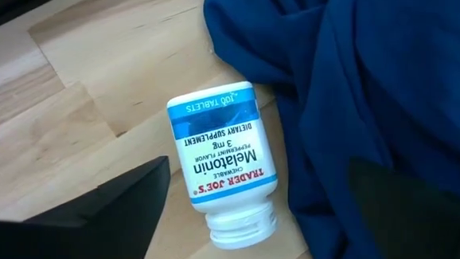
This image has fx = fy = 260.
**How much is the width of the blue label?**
The span of the blue label from edge to edge is 0.04 m.

